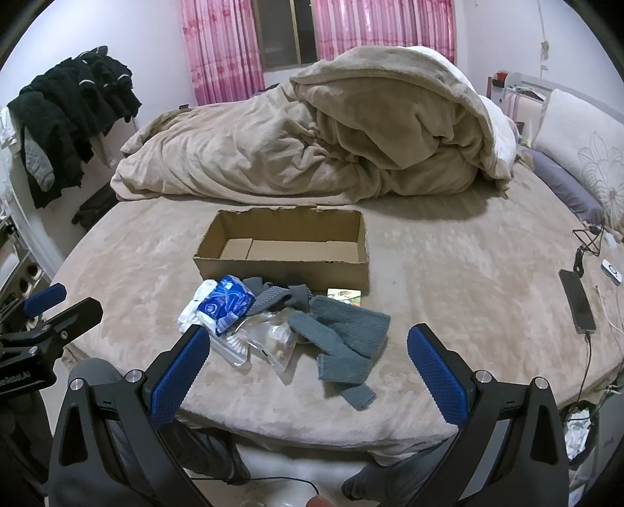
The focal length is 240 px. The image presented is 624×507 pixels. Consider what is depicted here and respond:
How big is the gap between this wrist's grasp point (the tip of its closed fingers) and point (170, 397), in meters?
0.083

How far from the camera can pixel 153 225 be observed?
1.763 feet

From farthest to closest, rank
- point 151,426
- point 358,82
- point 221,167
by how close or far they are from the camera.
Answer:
1. point 221,167
2. point 358,82
3. point 151,426

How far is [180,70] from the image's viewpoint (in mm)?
1920

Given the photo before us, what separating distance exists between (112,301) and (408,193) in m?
0.690

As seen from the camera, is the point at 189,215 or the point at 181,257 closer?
the point at 181,257

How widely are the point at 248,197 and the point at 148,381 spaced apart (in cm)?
52.5

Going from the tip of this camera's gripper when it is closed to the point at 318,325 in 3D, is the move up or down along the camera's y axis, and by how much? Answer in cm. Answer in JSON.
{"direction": "down", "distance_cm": 4.3}

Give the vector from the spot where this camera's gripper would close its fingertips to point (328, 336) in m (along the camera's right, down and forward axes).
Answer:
(0.021, 0.054, 0.128)

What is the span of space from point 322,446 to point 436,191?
0.583 m

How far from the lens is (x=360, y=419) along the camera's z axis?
22.4 centimetres

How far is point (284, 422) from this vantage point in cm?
23.5

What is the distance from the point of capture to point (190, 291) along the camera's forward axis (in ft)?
1.193

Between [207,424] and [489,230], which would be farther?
[489,230]

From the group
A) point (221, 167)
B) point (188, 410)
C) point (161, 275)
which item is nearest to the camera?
point (188, 410)

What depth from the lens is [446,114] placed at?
0.328 meters

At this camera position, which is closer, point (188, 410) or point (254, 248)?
point (188, 410)

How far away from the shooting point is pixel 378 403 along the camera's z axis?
23.2 cm

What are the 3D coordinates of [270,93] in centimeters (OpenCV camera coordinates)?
(-11.9, -51.4, 62.8)

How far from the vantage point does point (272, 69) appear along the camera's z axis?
216.8 centimetres

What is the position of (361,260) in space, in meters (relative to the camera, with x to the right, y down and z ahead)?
(0.081, 0.007, 0.359)

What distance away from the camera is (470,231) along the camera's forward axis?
1.402 feet

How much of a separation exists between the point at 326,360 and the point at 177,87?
314.1 cm

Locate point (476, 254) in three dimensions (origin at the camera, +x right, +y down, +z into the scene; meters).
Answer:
(0.320, -0.002, 0.376)

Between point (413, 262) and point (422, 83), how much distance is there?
30.4cm

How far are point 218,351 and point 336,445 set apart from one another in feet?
0.655

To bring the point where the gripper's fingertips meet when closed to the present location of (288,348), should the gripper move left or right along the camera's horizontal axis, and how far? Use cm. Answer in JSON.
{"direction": "left", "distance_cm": 2.4}
